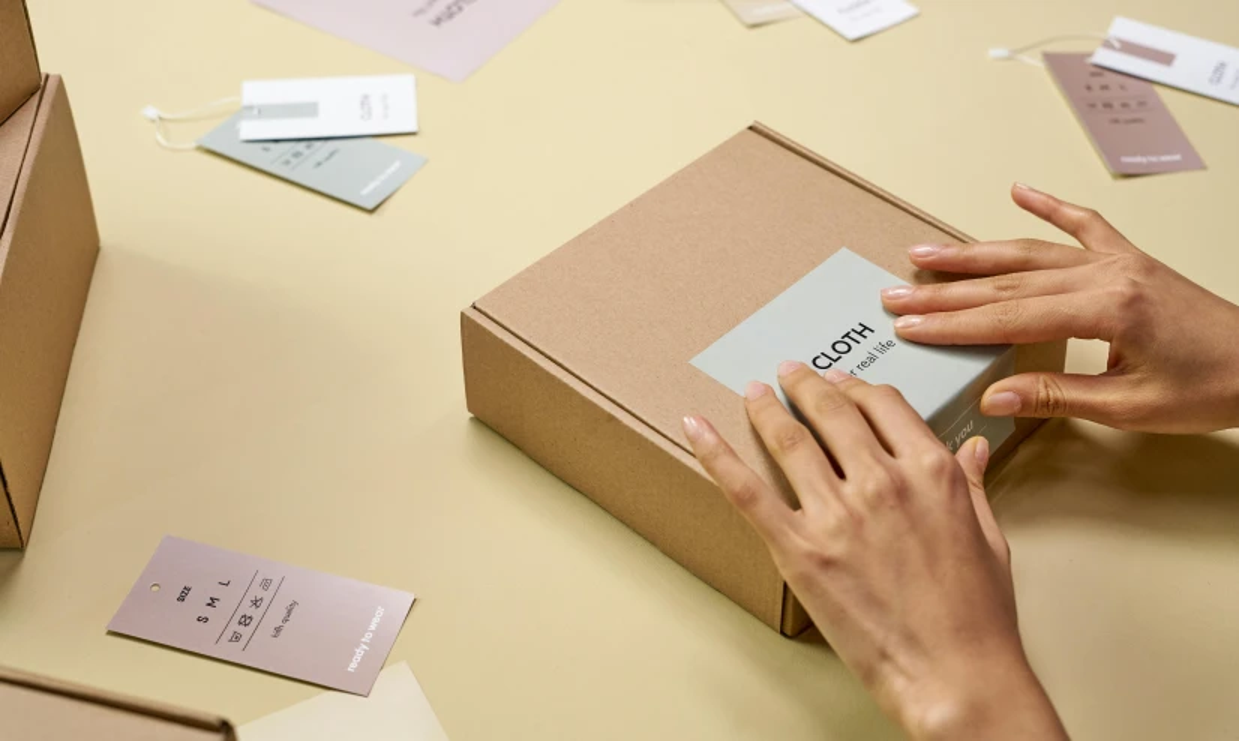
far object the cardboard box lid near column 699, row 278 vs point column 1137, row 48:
point column 1137, row 48
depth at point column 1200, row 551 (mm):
708
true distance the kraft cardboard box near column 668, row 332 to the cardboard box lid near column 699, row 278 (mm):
31
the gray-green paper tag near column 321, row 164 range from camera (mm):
860
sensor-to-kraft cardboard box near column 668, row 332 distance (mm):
709
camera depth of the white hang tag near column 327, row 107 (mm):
887
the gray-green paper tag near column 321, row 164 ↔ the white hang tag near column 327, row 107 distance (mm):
40
